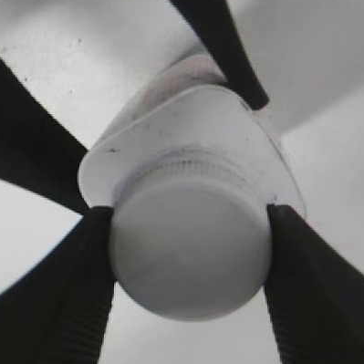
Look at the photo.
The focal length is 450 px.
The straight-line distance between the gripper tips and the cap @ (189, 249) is 0.022 m.
